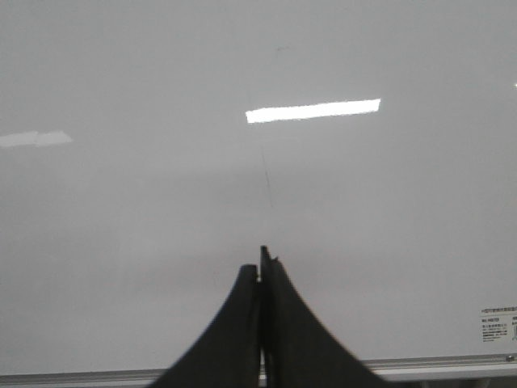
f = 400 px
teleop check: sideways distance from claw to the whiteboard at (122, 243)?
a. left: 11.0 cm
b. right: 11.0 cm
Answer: a.
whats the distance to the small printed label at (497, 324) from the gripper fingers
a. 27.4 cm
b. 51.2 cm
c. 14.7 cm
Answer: a.
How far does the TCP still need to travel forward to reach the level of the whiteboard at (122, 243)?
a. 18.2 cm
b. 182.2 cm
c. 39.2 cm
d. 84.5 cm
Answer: a.
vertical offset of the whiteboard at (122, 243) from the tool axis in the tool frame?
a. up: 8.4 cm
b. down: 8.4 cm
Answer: b.
